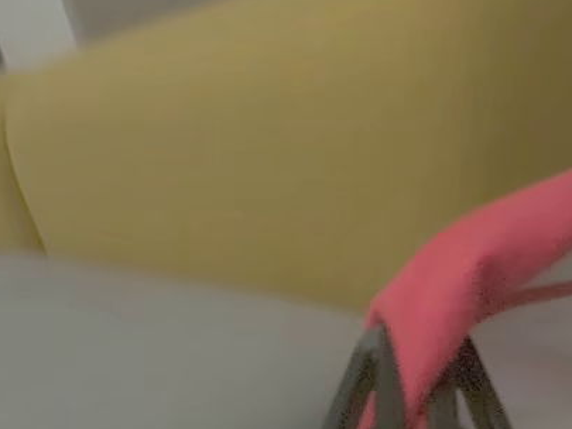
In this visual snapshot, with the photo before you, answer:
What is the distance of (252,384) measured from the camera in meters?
0.548

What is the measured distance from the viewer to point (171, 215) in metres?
1.037

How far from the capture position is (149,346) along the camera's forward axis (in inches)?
25.62

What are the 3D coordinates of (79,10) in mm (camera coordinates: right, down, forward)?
(-458, -460, 1742)

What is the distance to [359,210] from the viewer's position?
719 millimetres

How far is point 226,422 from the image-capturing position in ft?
1.675

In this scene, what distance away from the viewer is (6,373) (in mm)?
684

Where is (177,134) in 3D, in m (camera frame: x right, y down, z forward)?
(-0.137, -0.102, 0.962)

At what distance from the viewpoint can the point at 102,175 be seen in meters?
1.181

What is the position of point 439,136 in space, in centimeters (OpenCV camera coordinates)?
(14.0, -7.2, 62.7)

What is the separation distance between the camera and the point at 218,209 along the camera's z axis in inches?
36.66

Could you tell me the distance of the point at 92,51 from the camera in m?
1.161
